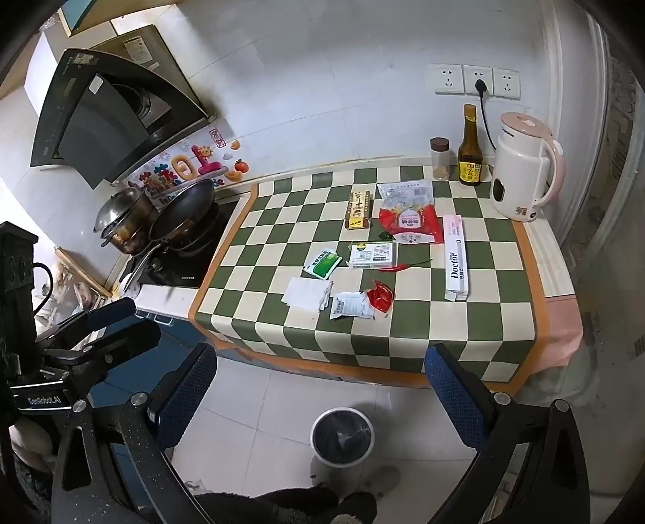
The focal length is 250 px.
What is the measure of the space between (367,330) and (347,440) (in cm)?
78.5

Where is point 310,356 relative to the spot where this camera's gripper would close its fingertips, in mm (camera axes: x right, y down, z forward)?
(-25, 163, 446)

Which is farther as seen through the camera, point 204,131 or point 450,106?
point 204,131

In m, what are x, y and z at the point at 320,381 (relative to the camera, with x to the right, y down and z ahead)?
(0.000, 0.556, 1.194)

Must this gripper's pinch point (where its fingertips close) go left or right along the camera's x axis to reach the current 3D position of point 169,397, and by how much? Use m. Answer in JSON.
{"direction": "left", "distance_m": 0.057}

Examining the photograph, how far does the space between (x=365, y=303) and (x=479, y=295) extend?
0.767 feet

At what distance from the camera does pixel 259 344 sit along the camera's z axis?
0.602 meters

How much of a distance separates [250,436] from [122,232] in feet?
3.899

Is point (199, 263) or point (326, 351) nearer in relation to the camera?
point (326, 351)

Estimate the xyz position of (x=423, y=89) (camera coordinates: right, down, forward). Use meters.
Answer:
(0.271, -0.488, 0.480)

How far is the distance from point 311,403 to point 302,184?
1019mm

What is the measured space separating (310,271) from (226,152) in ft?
1.916

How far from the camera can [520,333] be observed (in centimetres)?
33.7

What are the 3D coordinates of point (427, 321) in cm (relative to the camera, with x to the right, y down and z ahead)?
(19.6, 8.8, 42.2)

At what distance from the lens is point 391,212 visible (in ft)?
1.994

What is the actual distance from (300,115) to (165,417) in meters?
0.772

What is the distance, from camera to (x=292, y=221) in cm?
71.8

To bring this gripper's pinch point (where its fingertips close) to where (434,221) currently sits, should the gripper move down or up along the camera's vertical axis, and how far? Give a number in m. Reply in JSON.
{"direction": "up", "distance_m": 0.163}

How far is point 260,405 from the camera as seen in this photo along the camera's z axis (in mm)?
1194

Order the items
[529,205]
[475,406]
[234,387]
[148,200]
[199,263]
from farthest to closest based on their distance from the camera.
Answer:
1. [234,387]
2. [148,200]
3. [199,263]
4. [529,205]
5. [475,406]

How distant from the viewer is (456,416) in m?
0.080

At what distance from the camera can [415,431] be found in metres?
0.910

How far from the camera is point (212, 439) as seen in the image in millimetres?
1116

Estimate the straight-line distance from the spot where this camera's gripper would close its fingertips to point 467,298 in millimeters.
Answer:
404

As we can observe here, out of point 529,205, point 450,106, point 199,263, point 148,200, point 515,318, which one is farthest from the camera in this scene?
point 148,200

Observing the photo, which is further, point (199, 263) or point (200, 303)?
point (199, 263)

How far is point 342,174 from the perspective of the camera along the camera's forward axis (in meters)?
0.777
